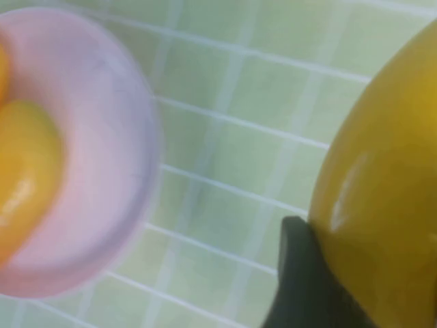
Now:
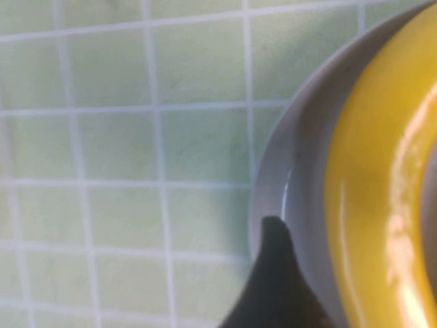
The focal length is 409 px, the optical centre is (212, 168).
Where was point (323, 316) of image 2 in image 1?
on the gripper
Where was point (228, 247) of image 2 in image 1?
out of view
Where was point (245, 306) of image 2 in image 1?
on the gripper
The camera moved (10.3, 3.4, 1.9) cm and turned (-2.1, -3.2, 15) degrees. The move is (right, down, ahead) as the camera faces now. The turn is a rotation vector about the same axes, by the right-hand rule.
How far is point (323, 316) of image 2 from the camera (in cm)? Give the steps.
Same point in image 1: it moves with the camera, so can't triangulate
Depth by eye: about 6.9 cm
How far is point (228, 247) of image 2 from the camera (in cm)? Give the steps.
Same point in image 1: out of view, so can't triangulate
Depth by eye: about 22.7 cm
